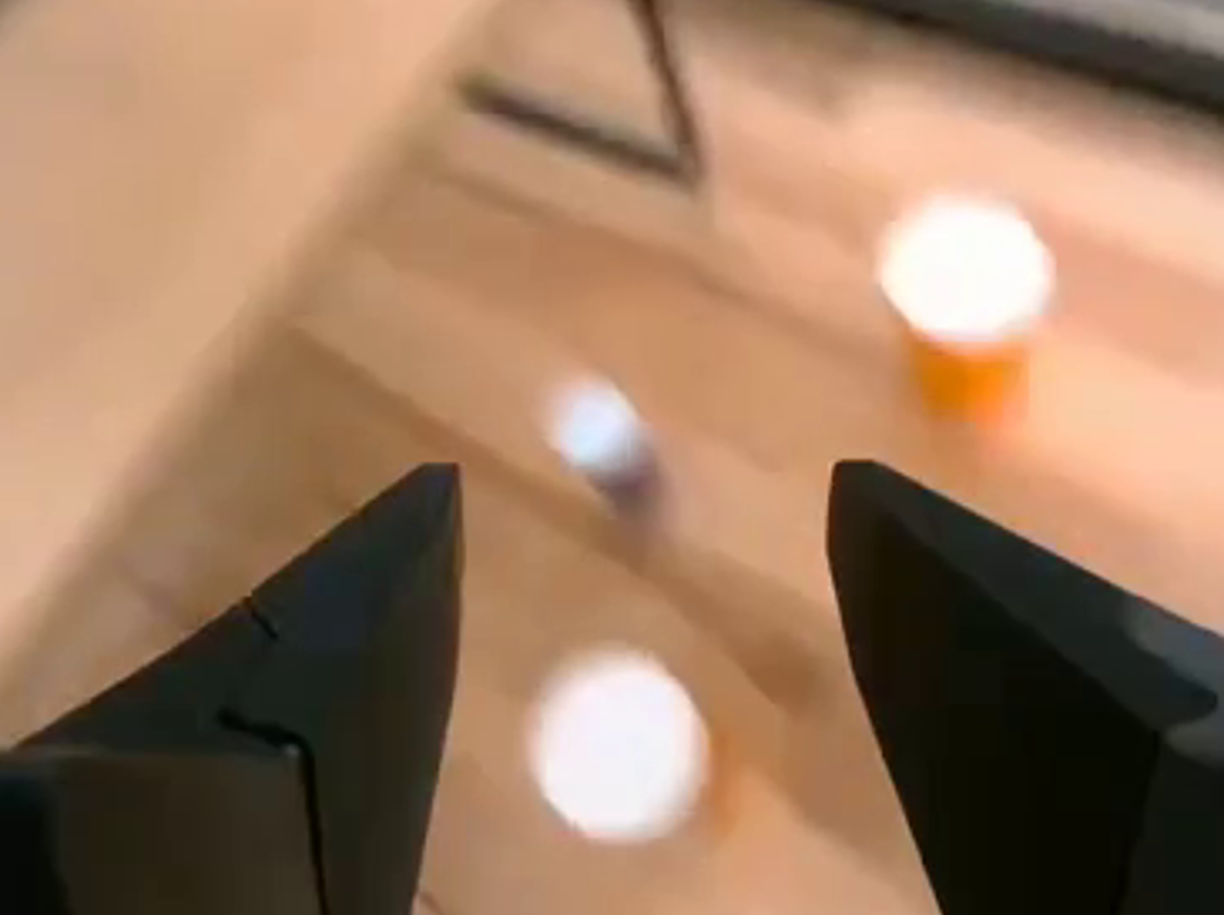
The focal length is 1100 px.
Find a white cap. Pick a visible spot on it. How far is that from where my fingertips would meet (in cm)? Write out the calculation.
Where the fingertips would meet: at (670, 518), depth ≈ 10.9 cm
White cap: at (615, 728), depth ≈ 27.2 cm
Ahead = object depth - fingertip depth = 27.2 - 10.9 = 16.3 cm
Right of the fingertips ≈ 0.2 cm
Down from the fingertips ≈ 8.1 cm
Total distance = √(ahead² + right² + down²) = √(16.3² + 0.2² + 8.1²) = 18.2 cm
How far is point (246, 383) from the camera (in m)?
0.45
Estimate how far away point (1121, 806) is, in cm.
6.3
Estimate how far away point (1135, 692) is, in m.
0.06
